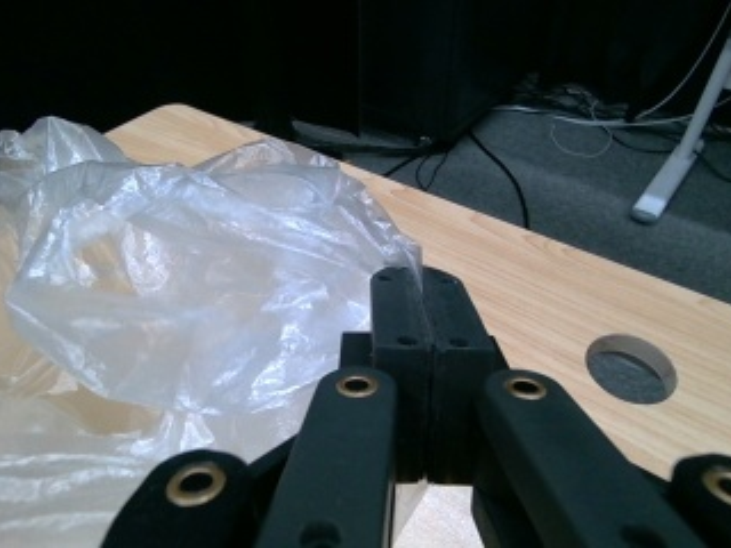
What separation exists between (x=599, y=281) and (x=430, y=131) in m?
1.31

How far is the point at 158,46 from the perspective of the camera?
45.71 inches

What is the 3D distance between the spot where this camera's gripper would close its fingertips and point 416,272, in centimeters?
1.4

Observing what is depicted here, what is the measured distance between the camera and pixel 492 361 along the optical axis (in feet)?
0.26

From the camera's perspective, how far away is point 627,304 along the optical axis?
324mm

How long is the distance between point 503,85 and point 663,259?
0.87 m

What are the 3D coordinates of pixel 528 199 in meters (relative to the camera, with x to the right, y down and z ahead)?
(0.478, -0.217, 1.446)

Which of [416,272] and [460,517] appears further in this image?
[460,517]

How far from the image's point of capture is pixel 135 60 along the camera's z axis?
1.13 meters

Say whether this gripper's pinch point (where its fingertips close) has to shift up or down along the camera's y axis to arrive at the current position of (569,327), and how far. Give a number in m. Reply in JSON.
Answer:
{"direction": "down", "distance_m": 0.026}

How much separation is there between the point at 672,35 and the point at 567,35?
365mm

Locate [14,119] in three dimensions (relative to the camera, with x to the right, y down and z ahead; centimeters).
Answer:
(-69.5, -30.6, 97.8)

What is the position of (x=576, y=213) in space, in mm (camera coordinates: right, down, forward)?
(594, -170, 1385)

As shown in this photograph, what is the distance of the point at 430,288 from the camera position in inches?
4.24

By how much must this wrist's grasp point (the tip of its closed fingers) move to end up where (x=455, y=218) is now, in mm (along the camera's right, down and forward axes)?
(63, -54, 288)

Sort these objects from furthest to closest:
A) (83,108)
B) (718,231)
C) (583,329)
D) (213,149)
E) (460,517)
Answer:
(718,231)
(83,108)
(213,149)
(583,329)
(460,517)

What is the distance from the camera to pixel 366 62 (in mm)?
1462

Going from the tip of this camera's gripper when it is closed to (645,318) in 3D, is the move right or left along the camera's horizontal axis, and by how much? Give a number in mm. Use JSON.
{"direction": "right", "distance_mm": 170}

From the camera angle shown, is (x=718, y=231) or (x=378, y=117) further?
(x=378, y=117)

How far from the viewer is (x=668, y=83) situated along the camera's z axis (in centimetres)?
159.9

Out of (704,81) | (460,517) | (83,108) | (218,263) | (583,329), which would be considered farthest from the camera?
(704,81)

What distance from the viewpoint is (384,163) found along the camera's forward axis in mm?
1612

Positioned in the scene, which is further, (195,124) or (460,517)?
(195,124)

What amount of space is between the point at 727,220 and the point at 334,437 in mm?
1607

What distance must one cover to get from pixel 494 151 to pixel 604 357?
1.44 metres

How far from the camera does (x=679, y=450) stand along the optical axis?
9.97 inches

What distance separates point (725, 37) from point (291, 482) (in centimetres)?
188.0
